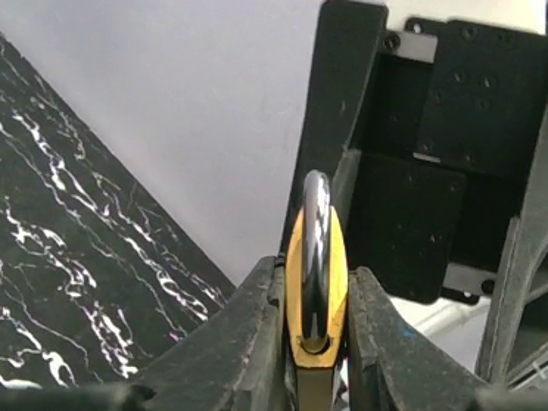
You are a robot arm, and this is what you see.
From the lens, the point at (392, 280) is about 0.225 m away.
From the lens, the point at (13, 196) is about 0.663 m away.
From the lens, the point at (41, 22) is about 0.868 m away.
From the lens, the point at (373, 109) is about 0.226 m away.
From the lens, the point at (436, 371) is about 0.082 m away.
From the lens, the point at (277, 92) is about 0.821 m away.
